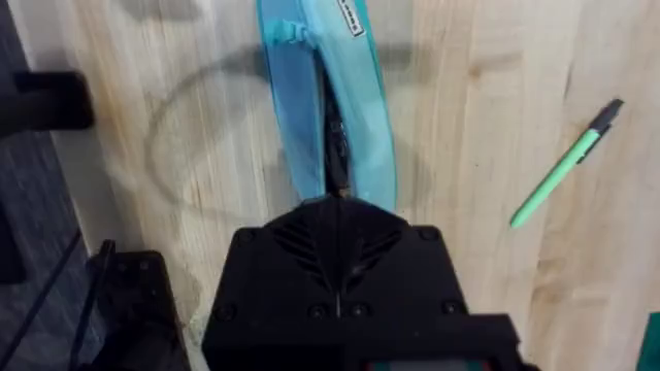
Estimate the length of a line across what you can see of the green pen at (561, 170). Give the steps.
Physical size ≈ 14.4 cm
Endpoints: (515, 226), (621, 100)
Apparent size = sqrt((621 - 515)^2 + (226 - 100)^2) = 165 px
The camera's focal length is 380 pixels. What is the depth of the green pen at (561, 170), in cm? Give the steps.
Depth = focal length * physical size / apparent size = 380 * 14.4 / 165 = 33.2 cm
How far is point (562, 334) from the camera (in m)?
0.432
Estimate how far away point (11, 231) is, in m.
1.254
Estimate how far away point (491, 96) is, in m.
0.330
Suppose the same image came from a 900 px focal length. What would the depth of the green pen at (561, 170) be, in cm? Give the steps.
Depth = focal length * physical size / apparent size = 900 * 14.4 / 165 = 78.5 cm
